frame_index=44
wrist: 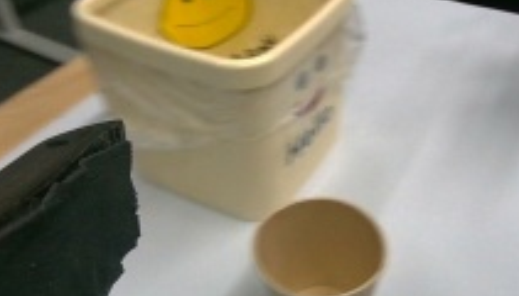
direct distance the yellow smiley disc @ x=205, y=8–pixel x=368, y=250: 26.8 cm
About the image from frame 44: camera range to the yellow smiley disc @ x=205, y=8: 47.8 cm
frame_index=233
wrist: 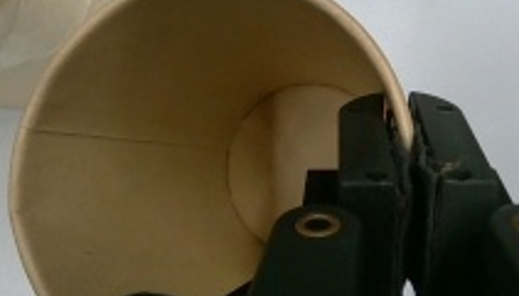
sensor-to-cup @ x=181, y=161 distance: 18.1 cm
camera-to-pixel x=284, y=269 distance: 6.6 cm
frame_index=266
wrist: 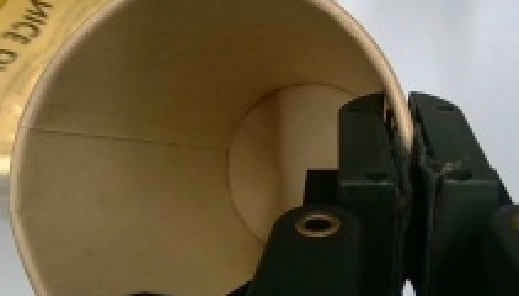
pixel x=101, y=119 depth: 14.6 cm
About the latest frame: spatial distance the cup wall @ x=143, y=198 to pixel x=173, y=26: 5.8 cm
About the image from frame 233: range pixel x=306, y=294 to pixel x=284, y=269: 0.5 cm
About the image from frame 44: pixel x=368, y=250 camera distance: 31.8 cm
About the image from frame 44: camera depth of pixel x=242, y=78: 32.2 cm
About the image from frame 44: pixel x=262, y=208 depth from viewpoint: 41.1 cm
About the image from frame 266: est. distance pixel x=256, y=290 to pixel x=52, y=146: 8.3 cm
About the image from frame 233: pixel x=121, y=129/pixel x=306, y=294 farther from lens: Pixel x=121, y=129
